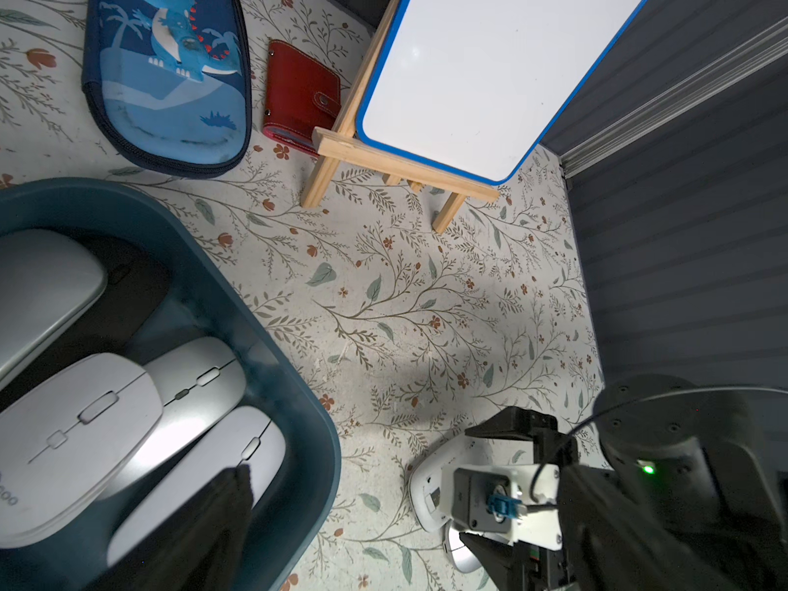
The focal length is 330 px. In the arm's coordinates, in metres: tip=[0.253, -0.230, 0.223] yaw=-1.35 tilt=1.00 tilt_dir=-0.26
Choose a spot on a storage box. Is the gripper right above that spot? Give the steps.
Storage box: pixel (286, 368)
Going straight down, the gripper lands at: (249, 454)
Offset right in the picture ≈ 0.006 m
Offset up in the picture ≈ 0.051 m
Picture right, in the arm's axes = (cos(yaw), sin(yaw)) = (cos(-1.35), sin(-1.35)) = (0.219, -0.976)
Picture up, in the arm's axes = (-sin(yaw), cos(yaw)) = (0.976, 0.219)
Move = offset right * picture right + offset up * picture up = 0.006 * (0.219, -0.976) + 0.051 * (0.976, 0.219) = (0.051, 0.005) m
New position = tip + move = (0.253, -0.230) + (0.051, 0.005) = (0.304, -0.225) m
Length of the move = sqrt(0.051^2 + 0.005^2) = 0.051 m
Lined up (within 0.02 m)? 0.051 >= 0.02, so no
